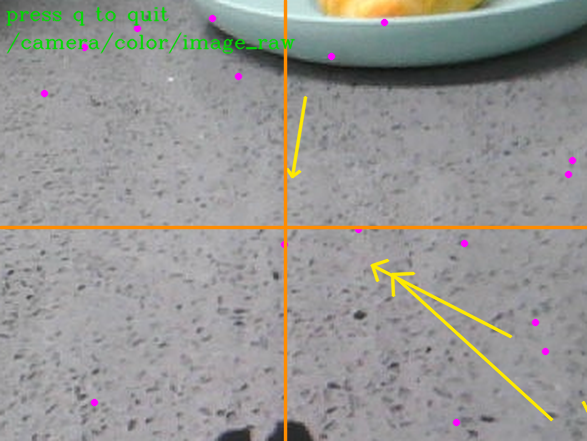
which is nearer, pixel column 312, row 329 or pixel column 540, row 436 pixel column 540, row 436
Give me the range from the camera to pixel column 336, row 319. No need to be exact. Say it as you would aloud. two hundred five millimetres
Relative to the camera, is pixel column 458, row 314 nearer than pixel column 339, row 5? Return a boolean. true
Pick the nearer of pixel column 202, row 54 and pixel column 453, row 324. pixel column 453, row 324
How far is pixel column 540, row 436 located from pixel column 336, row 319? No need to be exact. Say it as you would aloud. fifty-six millimetres
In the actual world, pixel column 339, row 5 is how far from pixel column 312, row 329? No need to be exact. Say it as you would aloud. one hundred fifty-eight millimetres
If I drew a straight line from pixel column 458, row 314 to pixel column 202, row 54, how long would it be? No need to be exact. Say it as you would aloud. one hundred eighty-seven millimetres
